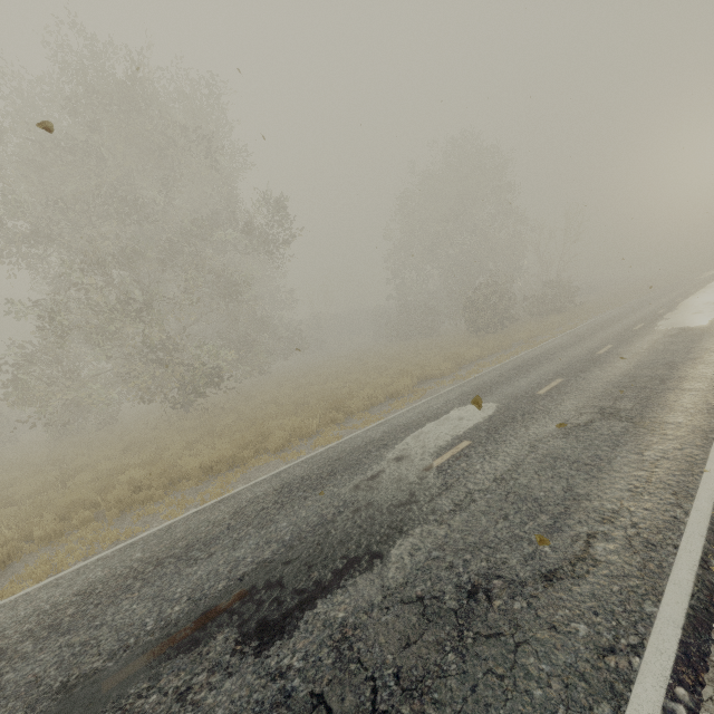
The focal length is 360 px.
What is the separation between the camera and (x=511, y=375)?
41.4 ft

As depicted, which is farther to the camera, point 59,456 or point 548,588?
point 59,456

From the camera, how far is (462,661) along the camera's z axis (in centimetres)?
305

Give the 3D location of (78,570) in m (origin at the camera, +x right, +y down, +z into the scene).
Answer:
(-4.69, 3.60, 6.01)

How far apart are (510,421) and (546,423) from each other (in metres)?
0.76

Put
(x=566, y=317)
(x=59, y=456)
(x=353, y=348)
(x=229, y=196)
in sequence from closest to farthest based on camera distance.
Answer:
(x=59, y=456), (x=229, y=196), (x=566, y=317), (x=353, y=348)

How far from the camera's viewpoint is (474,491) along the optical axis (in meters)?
5.57

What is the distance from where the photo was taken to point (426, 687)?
289cm

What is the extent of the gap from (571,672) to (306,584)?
2.77 metres

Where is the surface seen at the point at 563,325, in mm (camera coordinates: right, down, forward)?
(14012, -2153, 24172)

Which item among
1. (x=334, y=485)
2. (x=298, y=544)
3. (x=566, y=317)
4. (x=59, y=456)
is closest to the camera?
(x=298, y=544)

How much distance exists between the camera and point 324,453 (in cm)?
905

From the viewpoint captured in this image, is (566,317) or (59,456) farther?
(566,317)

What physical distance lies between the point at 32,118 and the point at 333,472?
2267 centimetres

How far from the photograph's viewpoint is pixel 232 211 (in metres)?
19.1

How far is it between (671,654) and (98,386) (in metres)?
19.7

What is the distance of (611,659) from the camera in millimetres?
2850

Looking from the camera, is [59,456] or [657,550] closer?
[657,550]

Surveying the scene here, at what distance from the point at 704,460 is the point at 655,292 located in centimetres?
3412

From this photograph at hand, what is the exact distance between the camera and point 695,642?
2.91 m

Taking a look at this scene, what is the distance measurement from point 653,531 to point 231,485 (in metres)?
8.06

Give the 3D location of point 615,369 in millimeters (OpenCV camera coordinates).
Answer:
(7545, 375, 10430)

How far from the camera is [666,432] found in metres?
6.25
